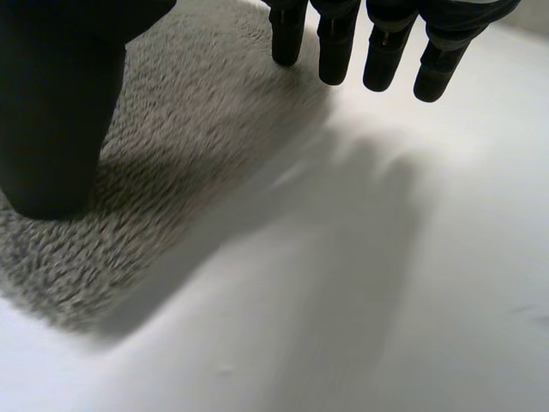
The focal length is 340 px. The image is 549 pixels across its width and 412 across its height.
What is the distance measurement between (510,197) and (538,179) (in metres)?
0.033

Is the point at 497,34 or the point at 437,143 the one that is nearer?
the point at 437,143

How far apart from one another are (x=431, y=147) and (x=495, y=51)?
0.276 metres

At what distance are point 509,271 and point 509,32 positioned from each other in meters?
0.490

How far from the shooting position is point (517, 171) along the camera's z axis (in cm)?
20.1

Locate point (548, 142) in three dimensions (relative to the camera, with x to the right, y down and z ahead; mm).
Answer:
(191, -42, 231)

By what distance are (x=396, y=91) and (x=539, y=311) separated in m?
0.185

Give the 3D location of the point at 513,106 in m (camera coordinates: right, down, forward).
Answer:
(0.196, -0.078, 0.271)

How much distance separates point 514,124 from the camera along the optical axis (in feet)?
0.813

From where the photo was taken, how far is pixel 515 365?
11.6 centimetres

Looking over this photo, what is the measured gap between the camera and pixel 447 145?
0.214 meters

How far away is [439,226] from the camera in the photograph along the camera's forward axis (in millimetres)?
160

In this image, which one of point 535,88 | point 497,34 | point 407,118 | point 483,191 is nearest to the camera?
point 483,191

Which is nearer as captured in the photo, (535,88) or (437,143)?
(437,143)

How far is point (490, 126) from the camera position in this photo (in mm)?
240

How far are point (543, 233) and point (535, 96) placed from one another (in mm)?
195

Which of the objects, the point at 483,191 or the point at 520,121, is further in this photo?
the point at 520,121

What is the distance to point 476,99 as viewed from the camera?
10.74 inches

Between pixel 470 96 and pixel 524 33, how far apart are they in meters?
0.332

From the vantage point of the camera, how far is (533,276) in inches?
5.66

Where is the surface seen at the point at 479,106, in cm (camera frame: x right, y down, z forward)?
(16.2, -7.5, 26.2)

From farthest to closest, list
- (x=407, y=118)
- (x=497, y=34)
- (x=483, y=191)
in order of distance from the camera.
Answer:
1. (x=497, y=34)
2. (x=407, y=118)
3. (x=483, y=191)

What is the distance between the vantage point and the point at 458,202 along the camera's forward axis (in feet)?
0.571
